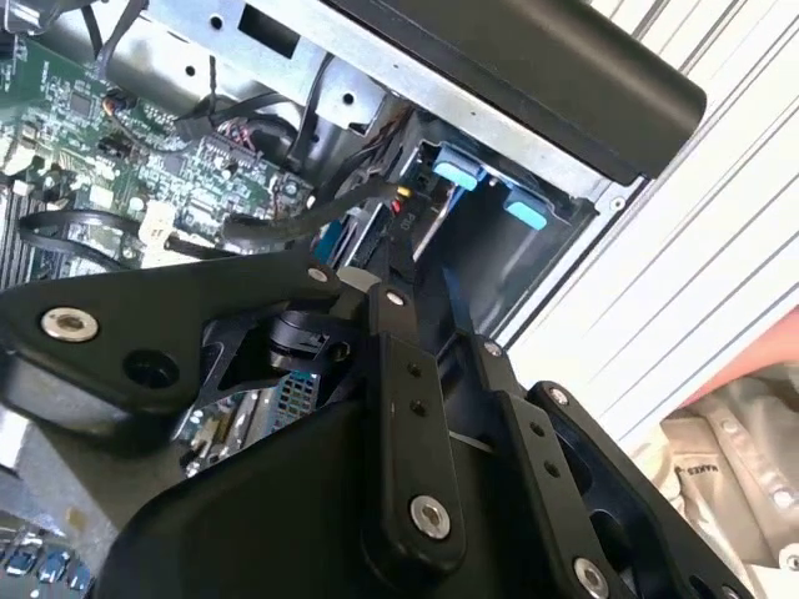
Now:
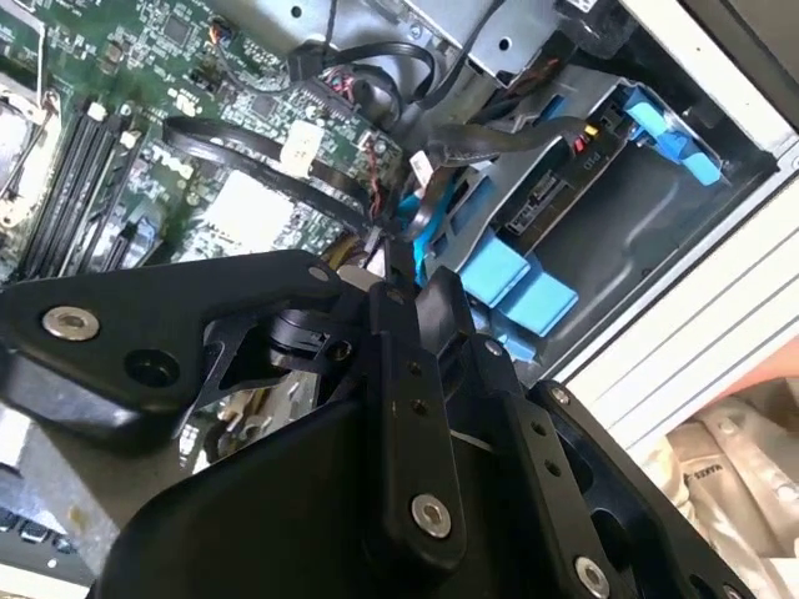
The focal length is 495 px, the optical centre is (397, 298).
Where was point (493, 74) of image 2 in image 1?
[345, 126]
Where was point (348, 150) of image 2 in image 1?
[262, 194]
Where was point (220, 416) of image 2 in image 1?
[192, 443]
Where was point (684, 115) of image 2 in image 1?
[497, 167]
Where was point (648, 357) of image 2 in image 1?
[613, 359]
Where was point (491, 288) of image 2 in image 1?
hidden
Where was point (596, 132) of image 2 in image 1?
[408, 193]
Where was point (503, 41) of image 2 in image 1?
[347, 96]
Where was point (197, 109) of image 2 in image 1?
[116, 172]
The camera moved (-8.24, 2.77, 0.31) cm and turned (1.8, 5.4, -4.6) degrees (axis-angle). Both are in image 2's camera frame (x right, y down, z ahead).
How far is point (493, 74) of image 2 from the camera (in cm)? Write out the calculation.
Match in image 1: (345, 126)
Lens distortion: small
Without the rotation = (345, 126) rotated by (-1.8, -5.4, 4.6) degrees = (312, 136)
Shift in x = 312 - 493 = -181 px
Pixels from centre = 312 - 397 = -85 px
Depth = (focal length × move right - pixels from centre × move ahead) / shift = (495 × (-8.24) - (-85) × 0.31) / (-181) = (-4078.8 - (-26.35)) / (-181) = -4052.45 / (-181) = 22.4 cm
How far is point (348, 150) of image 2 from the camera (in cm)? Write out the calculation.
Match in image 1: (262, 194)
Lens distortion: small
Without the rotation = (262, 194) rotated by (-1.8, -5.4, 4.6) degrees = (220, 195)
Shift in x = 220 - 348 = -128 px
Pixels from centre = 220 - 397 = -177 px
Depth = (focal length × move right - pixels from centre × move ahead) / shift = (495 × (-8.24) - (-177) × 0.31) / (-128) = (-4078.8 - (-54.87)) / (-128) = -4023.93 / (-128) = 31.4 cm
